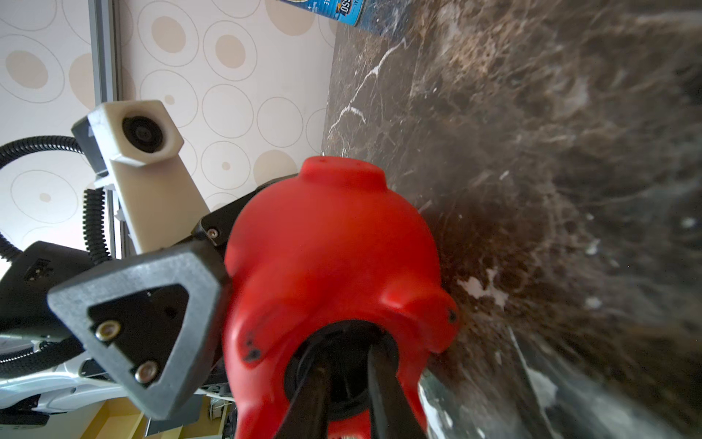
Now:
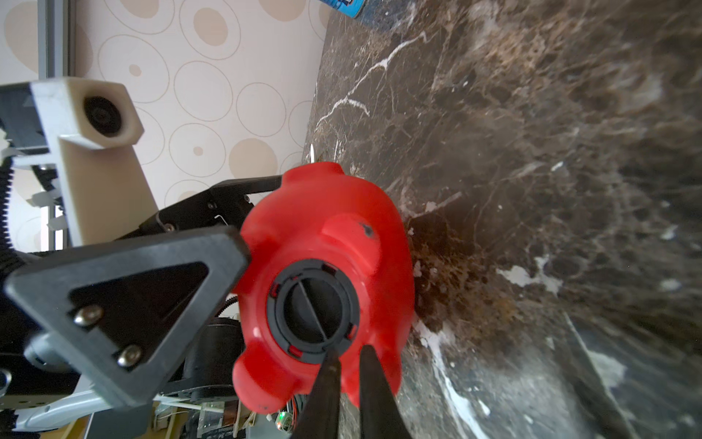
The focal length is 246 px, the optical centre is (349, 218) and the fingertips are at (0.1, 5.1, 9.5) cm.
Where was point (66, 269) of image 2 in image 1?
[80, 288]
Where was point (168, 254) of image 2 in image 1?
[151, 275]
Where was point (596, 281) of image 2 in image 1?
[534, 295]
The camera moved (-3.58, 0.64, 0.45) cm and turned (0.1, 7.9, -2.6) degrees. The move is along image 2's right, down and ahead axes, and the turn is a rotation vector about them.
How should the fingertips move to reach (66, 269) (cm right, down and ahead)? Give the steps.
Same point in image 1: (80, 288)
Lens distortion: small
With the camera's turn undone = (80, 288) rotated by (-0.1, -7.9, 2.6) degrees = (-12, 286)
Disparity in x = -12 - 66 = -78 px
Pixels from centre = -12 - 349 = -361 px
Depth = (focal length * move right - pixels from centre * move ahead) / disparity = (246 * (-3.58) - (-361) * 0.45) / (-78) = (-880.68 - (-162.45)) / (-78) = -718.23 / (-78) = 9.2 cm
Right of the camera = (x - centre x) * depth / focal length = (66 - 349) * 9.2 / 246 = -10.6 cm
Down from the camera = (y - centre y) * depth / focal length = (269 - 218) * 9.2 / 246 = 1.9 cm
Offset = (right, down, depth) - fingertips = (-10.6, 1.9, 9.2) - (0.1, 5.1, 9.5) = (-10.7, -3.2, -0.3) cm
Would the fingertips close on that exact spot? no
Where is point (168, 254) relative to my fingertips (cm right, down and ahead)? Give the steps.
Same point in image 1: (151, 275)
Lens distortion: small
With the camera's turn undone = (151, 275) rotated by (-0.1, -7.9, 2.6) degrees = (85, 272)
Disparity in x = 85 - 168 = -83 px
Pixels from centre = 85 - 349 = -264 px
Depth = (focal length * move right - pixels from centre * move ahead) / disparity = (246 * (-3.58) - (-264) * 0.45) / (-83) = (-880.68 - (-118.8)) / (-83) = -761.88 / (-83) = 9.2 cm
Right of the camera = (x - centre x) * depth / focal length = (168 - 349) * 9.2 / 246 = -6.8 cm
Down from the camera = (y - centre y) * depth / focal length = (254 - 218) * 9.2 / 246 = 1.3 cm
Offset = (right, down, depth) - fingertips = (-6.8, 1.3, 9.2) - (0.1, 5.1, 9.5) = (-6.9, -3.8, -0.3) cm
Would the fingertips close on that exact spot? no
